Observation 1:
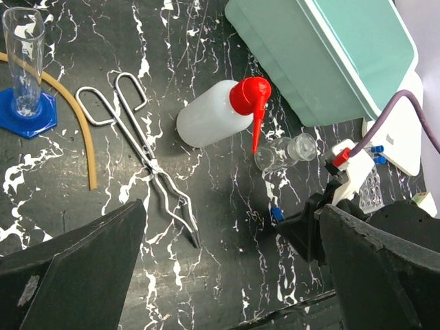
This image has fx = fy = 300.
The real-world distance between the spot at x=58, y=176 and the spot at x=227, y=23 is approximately 33.4 centimetres.
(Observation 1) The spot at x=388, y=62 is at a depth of 51.8 centimetres.
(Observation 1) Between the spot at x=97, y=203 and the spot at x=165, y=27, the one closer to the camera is the spot at x=97, y=203.
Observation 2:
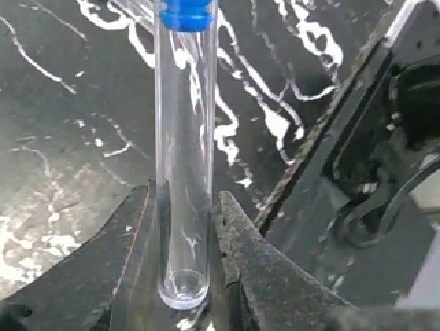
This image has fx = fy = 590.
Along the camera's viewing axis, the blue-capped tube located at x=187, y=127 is 12.2 centimetres out.
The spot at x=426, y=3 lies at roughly 48.8 centimetres from the camera.
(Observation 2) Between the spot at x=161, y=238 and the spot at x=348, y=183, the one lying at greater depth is the spot at x=348, y=183.
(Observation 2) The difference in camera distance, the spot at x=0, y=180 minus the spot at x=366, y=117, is -15.1 centimetres.
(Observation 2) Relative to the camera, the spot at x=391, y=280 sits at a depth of 42.3 centimetres.
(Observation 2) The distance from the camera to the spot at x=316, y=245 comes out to 38.6 centimetres.
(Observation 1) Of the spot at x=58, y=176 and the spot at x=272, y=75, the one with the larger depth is the spot at x=272, y=75.
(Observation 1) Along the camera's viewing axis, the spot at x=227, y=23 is 47.1 centimetres out.
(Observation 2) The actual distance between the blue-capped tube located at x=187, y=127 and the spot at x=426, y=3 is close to 42.5 centimetres.
